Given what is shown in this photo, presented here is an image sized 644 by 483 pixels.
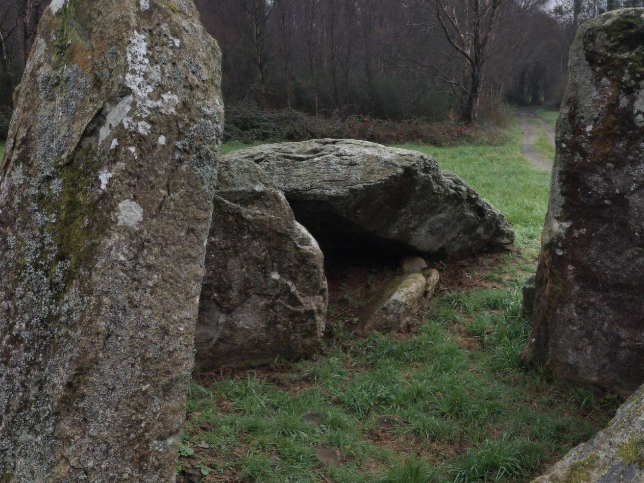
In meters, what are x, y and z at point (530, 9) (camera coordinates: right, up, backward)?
(12.29, 13.59, -36.33)

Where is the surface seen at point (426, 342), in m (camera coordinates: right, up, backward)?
(1.00, -0.97, -5.82)

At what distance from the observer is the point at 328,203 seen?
251 inches

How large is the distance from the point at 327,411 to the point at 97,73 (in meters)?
2.97

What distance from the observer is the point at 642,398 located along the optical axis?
2637mm

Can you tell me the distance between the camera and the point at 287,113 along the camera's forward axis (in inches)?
1130

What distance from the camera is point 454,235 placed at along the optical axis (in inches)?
291

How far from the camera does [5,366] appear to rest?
8.47 ft

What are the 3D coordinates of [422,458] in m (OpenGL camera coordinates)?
(0.69, -1.50, -4.16)

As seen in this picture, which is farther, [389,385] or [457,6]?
[457,6]

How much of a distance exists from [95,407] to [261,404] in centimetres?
246

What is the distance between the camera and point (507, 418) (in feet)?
14.7

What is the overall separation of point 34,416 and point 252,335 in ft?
10.2

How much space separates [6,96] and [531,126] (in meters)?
29.8

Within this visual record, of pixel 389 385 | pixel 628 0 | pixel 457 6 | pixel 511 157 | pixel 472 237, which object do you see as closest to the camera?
pixel 389 385

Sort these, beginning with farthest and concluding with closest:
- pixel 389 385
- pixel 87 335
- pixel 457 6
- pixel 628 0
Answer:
1. pixel 628 0
2. pixel 457 6
3. pixel 389 385
4. pixel 87 335

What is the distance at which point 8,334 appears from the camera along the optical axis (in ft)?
8.57

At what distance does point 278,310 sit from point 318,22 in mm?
30403

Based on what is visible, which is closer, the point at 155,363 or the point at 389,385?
the point at 155,363

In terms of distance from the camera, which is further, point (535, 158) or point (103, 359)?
point (535, 158)

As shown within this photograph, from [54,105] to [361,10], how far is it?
33.4 m

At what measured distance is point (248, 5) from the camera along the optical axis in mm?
31464

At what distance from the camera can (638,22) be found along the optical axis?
4404 millimetres
